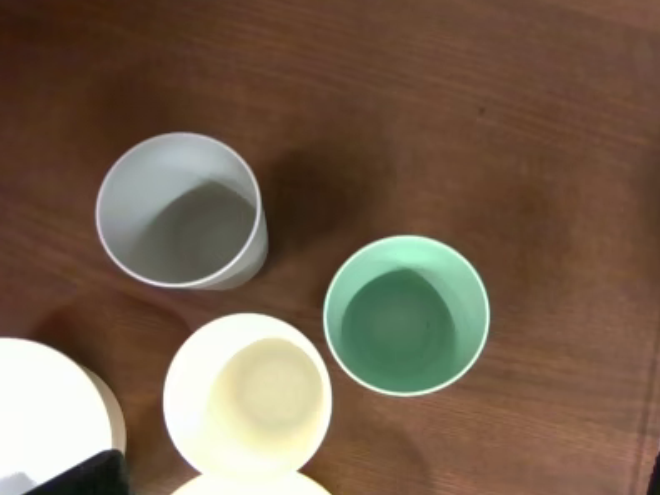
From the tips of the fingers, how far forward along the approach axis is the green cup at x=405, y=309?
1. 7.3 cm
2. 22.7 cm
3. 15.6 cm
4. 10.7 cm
2
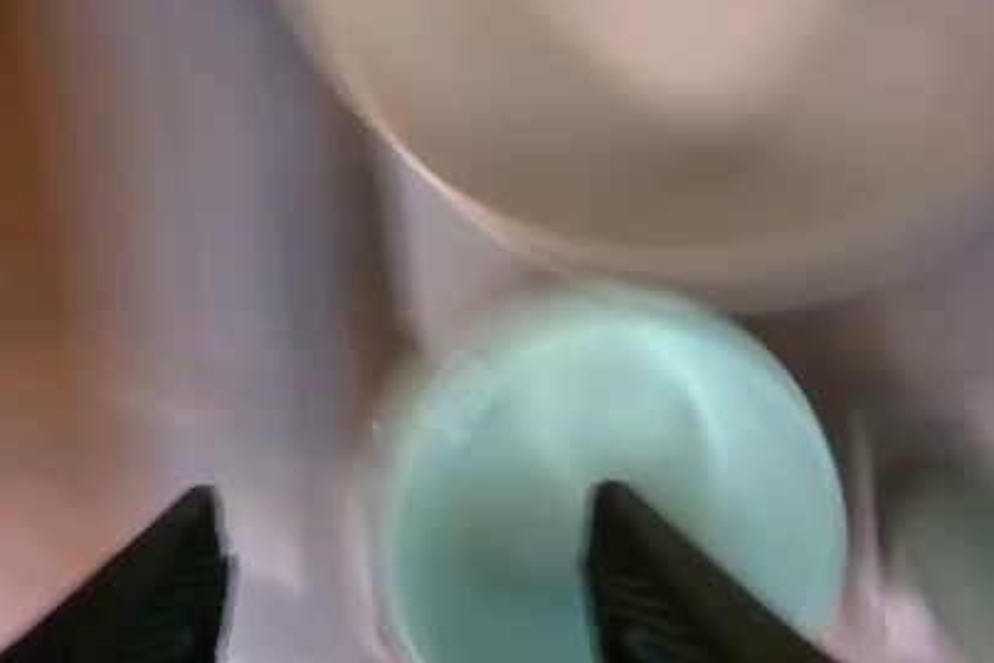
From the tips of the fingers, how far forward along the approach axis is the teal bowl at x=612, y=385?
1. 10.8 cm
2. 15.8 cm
1
